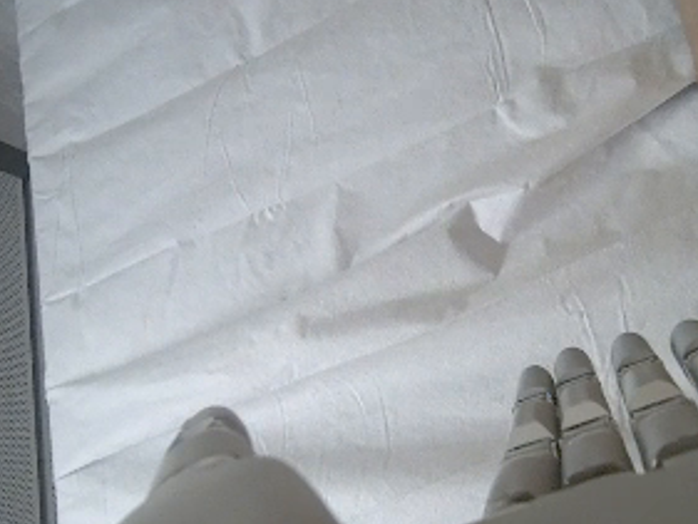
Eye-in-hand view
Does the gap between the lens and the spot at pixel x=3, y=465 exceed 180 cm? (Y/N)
N
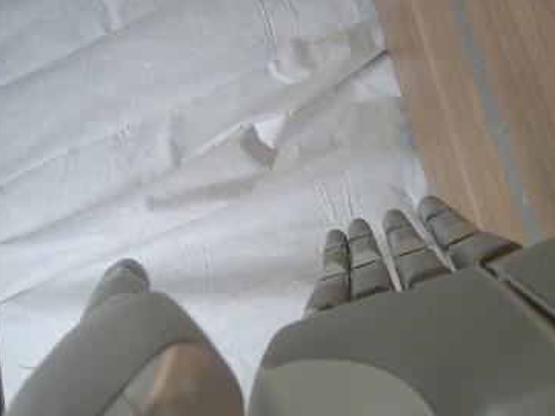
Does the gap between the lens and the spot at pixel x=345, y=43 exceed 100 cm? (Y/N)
N
